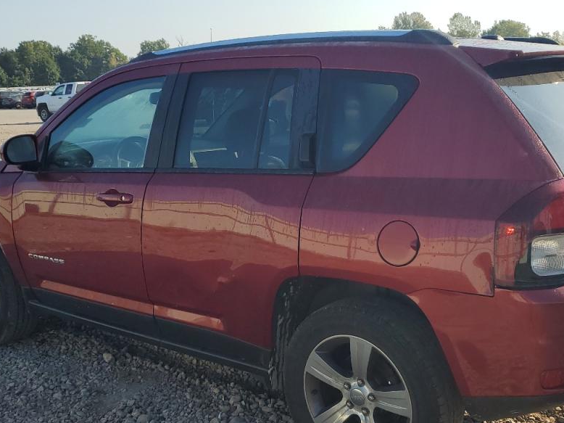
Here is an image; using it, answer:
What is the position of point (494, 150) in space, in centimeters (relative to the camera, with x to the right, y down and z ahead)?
(80, -23, 259)

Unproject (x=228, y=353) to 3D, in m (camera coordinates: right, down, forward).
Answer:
(-0.27, 0.71, 3.44)

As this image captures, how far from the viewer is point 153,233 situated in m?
3.59

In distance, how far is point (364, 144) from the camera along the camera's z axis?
2.93m

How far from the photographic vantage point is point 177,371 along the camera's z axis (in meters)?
4.28

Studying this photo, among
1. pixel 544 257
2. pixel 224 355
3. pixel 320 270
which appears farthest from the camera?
pixel 224 355

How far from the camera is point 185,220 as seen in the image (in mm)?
3431

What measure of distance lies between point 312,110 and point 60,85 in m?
32.8

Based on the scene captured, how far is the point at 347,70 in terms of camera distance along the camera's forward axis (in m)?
3.06

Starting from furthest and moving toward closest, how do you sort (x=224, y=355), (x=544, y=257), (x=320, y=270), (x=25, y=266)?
(x=25, y=266), (x=224, y=355), (x=320, y=270), (x=544, y=257)

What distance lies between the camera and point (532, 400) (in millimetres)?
2550

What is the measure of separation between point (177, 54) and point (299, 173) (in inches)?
46.7

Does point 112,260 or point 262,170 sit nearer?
point 262,170

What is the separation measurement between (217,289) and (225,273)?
0.10 metres

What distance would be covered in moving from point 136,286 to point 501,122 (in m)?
2.13

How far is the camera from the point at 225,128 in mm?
3488

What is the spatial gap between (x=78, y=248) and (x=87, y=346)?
1.02 metres

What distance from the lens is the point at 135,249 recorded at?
3706 mm

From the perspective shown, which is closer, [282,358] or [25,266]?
[282,358]

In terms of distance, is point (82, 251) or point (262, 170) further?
point (82, 251)

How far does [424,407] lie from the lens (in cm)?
268

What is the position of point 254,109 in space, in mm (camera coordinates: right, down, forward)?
(-131, -497, 3394)

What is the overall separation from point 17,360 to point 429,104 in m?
3.26
